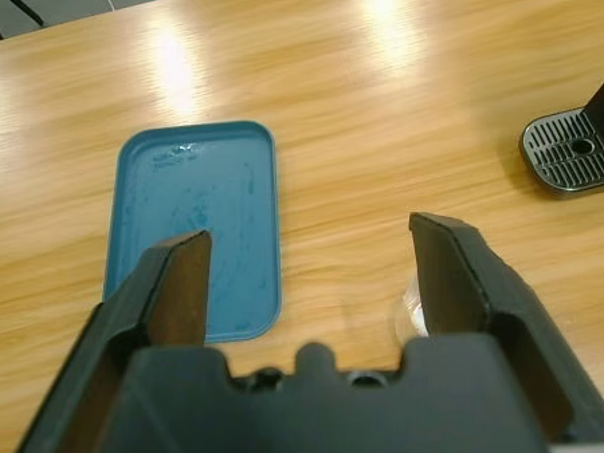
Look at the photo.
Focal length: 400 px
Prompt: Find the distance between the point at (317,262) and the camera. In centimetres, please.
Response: approximately 38.4 cm

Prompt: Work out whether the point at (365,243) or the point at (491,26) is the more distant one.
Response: the point at (491,26)

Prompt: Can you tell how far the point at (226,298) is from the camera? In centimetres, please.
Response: approximately 37.6 cm

